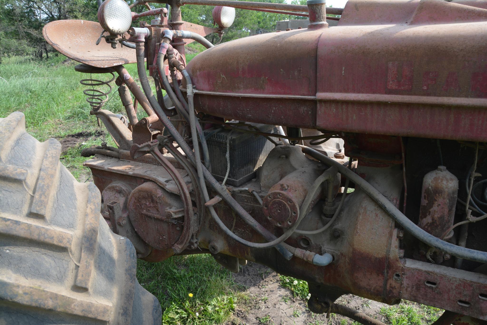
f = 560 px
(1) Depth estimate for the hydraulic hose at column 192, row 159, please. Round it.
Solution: Looks like 1.9 metres.
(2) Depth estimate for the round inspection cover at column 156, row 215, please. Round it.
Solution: Looks like 1.9 metres.
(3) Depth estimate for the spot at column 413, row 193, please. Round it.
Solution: Looks like 1.6 metres.
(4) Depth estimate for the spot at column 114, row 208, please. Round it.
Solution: Looks like 2.0 metres.
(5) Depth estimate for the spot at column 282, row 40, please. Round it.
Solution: Looks like 1.6 metres.
